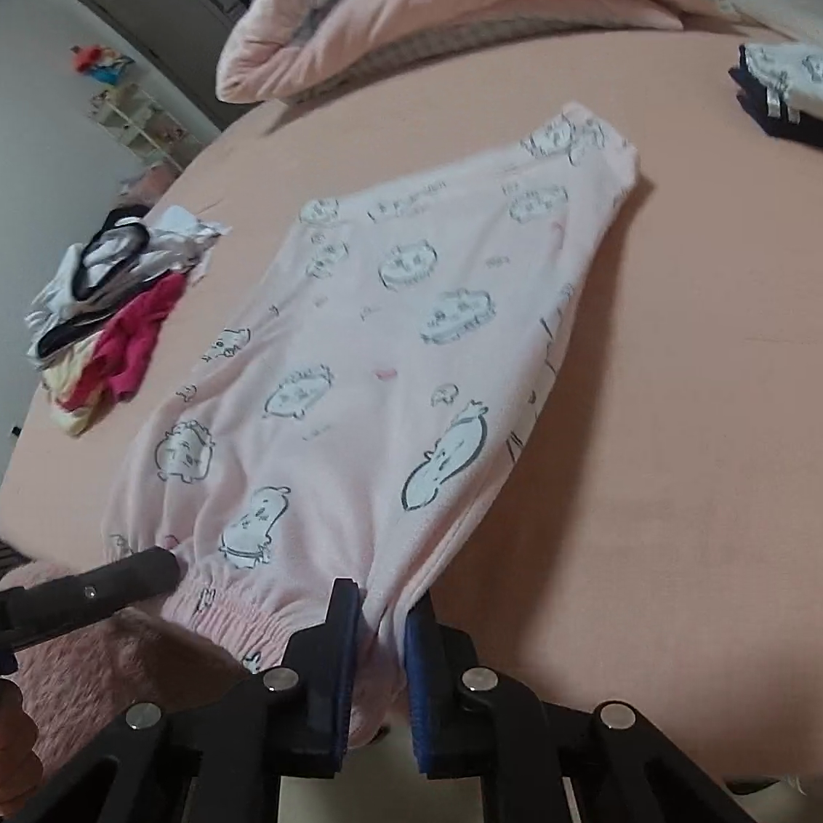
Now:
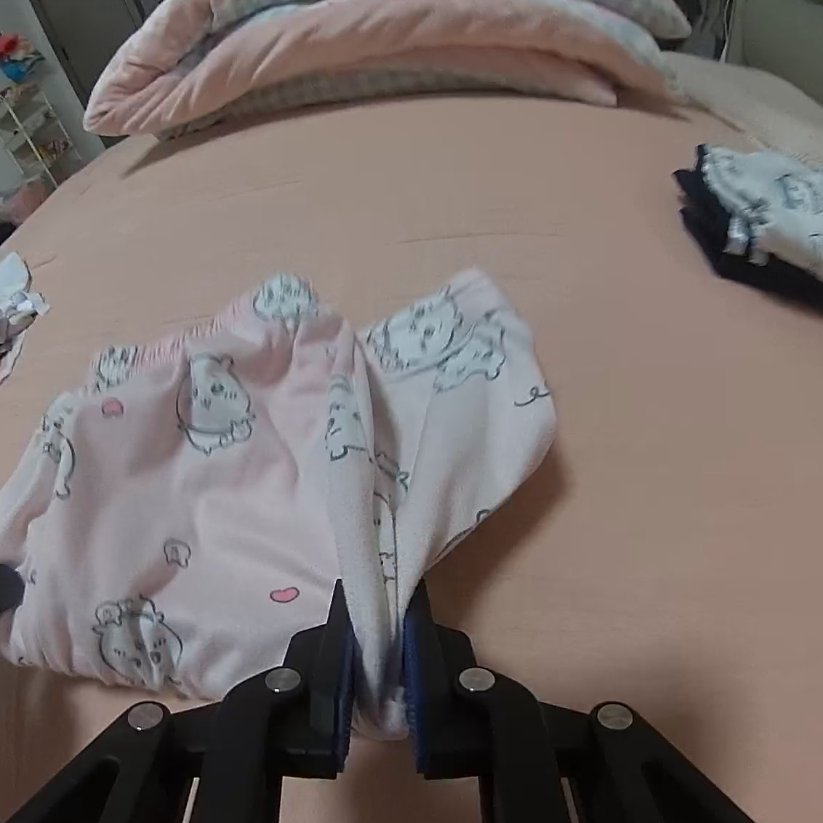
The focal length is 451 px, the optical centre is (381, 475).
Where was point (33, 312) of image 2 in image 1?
[216, 234]
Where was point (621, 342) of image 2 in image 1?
[699, 174]
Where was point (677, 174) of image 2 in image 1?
[730, 71]
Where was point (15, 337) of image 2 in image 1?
[203, 253]
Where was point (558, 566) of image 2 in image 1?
[676, 286]
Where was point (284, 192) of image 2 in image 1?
[429, 118]
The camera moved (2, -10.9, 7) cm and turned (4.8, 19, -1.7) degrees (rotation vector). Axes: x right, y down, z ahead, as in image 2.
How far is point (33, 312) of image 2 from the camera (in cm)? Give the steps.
Same point in image 1: (216, 234)
Lens distortion: too large to triangulate
Depth ≈ 37.6 cm
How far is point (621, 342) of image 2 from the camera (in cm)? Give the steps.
Same point in image 1: (699, 174)
Lens distortion: too large to triangulate
Depth ≈ 19.7 cm
